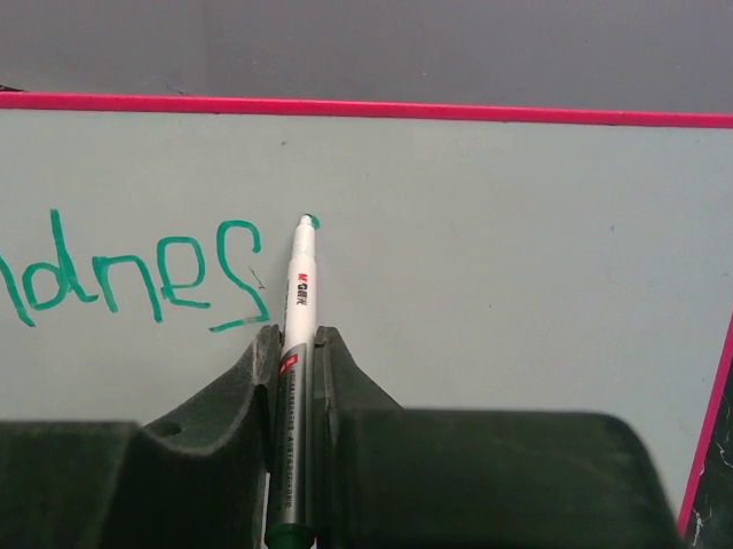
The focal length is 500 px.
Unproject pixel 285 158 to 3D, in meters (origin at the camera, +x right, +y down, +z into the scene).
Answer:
(-0.031, -0.044, 0.188)

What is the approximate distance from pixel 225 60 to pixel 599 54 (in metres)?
0.396

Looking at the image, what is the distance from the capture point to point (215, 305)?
0.197 m

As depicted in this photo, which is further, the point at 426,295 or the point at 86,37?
the point at 86,37

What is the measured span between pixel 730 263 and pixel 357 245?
179 millimetres

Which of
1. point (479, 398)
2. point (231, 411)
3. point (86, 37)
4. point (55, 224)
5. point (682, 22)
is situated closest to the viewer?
point (231, 411)

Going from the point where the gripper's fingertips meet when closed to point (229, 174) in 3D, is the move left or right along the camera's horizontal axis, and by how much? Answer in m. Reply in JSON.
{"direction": "left", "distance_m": 0.031}

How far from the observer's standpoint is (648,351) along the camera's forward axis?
25.1 centimetres

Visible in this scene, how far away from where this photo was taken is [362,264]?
207 millimetres

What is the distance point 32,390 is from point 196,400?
14.9cm

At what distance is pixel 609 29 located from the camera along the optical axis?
47.6cm

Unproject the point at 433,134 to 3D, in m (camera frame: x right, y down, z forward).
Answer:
(0.026, -0.055, 0.199)

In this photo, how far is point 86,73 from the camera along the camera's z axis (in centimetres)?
61.9

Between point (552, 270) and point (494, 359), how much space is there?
0.048 meters

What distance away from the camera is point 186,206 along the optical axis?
0.184 m

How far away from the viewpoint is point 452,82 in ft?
1.761

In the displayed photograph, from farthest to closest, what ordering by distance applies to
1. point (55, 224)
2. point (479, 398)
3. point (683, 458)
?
point (683, 458), point (479, 398), point (55, 224)

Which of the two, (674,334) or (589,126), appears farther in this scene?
(674,334)

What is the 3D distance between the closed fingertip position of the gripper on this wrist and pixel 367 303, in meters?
0.067

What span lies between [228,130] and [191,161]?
0.018 metres

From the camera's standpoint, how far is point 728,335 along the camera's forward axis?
0.258 meters

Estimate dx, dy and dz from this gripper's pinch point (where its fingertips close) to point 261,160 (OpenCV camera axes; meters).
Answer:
(-0.019, -0.062, 0.038)

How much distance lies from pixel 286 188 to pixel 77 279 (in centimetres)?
8.8

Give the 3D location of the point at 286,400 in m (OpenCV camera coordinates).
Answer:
(-0.018, 0.029, 0.111)

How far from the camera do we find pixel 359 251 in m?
0.205

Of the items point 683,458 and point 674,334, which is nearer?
point 674,334

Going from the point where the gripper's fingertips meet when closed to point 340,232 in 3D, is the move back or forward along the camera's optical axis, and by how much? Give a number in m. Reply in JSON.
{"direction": "forward", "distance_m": 0.053}
